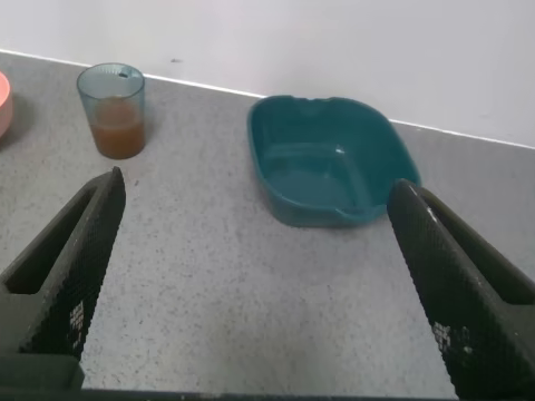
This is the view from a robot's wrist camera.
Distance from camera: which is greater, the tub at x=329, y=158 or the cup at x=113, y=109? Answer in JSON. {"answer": "tub"}
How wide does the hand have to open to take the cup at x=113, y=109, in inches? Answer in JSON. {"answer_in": 2.9}
